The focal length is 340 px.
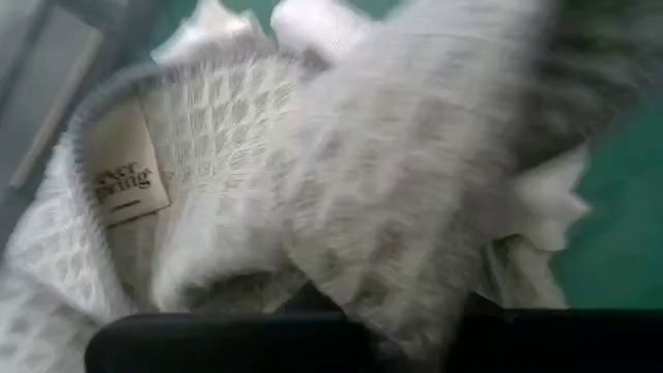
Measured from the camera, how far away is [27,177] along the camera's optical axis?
0.870ft

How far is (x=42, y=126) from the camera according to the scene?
0.263 meters

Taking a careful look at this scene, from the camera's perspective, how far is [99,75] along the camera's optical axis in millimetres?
259

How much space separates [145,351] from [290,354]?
0.052 feet

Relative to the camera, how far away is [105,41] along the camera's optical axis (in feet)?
0.853

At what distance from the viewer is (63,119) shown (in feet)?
0.855

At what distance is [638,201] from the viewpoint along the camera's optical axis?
0.685 feet

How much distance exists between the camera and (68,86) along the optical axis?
0.857ft

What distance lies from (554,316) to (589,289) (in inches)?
9.10

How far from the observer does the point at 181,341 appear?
3.6 centimetres

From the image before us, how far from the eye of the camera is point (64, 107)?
0.261m

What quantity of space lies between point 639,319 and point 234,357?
4.3 cm

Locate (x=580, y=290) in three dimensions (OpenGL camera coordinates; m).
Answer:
(0.158, -0.065, -0.214)

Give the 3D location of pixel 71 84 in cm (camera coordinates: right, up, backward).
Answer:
(-20.7, 8.3, -26.1)

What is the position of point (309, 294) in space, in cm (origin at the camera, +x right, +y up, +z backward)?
(-0.5, -2.1, -6.6)
